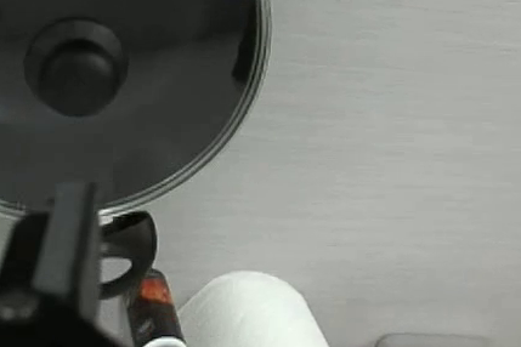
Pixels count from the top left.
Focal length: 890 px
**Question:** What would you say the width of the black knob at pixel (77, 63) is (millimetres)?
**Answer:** 61 mm

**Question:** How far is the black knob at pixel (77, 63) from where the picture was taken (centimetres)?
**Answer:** 51.8 cm

